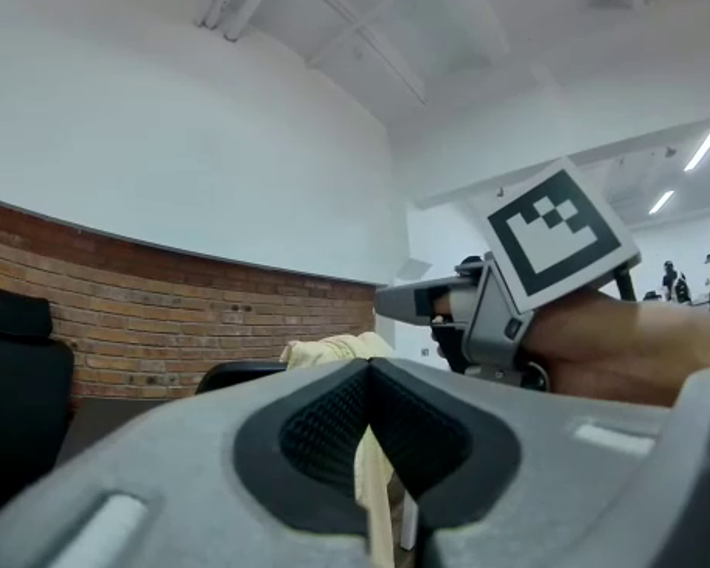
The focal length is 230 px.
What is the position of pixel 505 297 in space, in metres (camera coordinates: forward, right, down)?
(0.111, 0.079, 0.009)

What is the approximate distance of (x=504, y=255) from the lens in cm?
11.0

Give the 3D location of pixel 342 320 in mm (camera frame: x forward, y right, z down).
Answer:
(1732, -92, 270)

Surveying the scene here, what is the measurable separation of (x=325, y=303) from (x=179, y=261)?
933 millimetres

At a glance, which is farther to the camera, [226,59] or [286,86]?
[286,86]

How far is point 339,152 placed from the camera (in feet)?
5.311

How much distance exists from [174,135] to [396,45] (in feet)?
6.045

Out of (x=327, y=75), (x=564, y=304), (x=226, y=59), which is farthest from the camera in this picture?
(x=327, y=75)

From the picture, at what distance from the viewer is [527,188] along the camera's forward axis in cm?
10.4

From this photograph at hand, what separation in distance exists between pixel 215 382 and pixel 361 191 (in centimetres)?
174.5

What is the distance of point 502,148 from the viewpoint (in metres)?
1.383

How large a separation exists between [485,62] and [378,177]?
1.523m

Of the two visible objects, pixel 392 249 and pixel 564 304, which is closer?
pixel 564 304

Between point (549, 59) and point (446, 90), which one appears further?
point (446, 90)

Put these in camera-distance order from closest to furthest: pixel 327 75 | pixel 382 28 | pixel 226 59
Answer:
1. pixel 226 59
2. pixel 382 28
3. pixel 327 75

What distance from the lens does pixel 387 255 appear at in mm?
1969

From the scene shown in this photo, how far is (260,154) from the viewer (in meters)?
1.151

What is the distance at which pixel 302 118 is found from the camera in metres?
1.357

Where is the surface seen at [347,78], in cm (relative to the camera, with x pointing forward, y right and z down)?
(156.5, -9.6, -177.7)

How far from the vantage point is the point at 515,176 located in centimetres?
142.1

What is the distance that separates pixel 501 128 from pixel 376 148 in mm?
1133

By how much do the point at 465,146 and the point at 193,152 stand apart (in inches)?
75.10

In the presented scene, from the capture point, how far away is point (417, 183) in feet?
6.314
